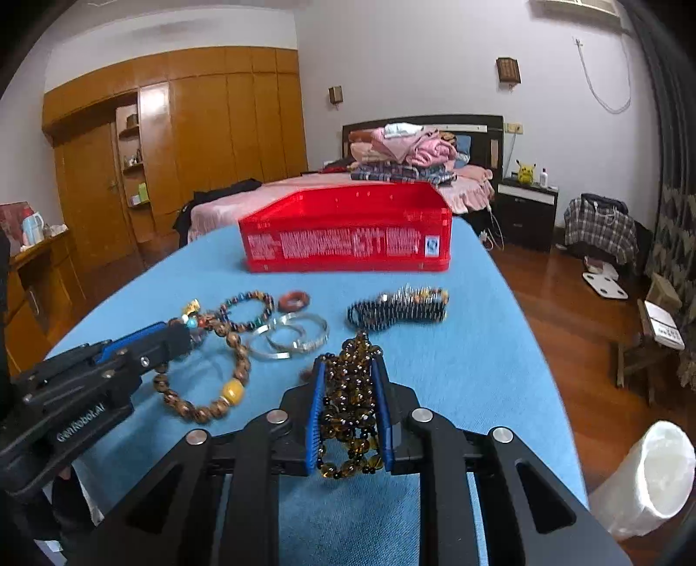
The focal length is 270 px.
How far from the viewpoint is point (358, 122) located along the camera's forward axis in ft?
8.695

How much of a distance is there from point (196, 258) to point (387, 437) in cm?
43.7

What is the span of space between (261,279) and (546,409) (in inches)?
11.60

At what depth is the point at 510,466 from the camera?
47mm

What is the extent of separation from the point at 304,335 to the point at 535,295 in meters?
1.322

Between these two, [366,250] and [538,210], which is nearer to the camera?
[366,250]

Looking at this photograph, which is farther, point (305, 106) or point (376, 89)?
point (305, 106)

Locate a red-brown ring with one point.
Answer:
(295, 301)

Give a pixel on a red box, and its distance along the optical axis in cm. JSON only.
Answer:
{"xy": [348, 235], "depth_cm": 26.8}

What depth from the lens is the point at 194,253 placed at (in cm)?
43.0

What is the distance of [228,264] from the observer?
0.354 meters

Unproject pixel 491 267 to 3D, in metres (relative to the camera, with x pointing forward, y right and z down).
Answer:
(0.277, 0.166, -0.035)

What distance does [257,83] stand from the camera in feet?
8.287

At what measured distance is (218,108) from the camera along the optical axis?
2355mm

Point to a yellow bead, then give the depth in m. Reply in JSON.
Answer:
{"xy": [232, 391], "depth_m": 0.142}

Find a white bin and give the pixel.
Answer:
(648,475)

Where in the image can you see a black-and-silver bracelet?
(398,307)

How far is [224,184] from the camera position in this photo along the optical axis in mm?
2845

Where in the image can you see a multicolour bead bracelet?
[246,310]

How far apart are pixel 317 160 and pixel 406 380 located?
12.544 ft

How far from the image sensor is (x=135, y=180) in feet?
6.988

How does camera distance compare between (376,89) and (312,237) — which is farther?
(376,89)

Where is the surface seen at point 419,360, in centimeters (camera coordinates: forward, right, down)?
(16.6, 4.6, 4.1)
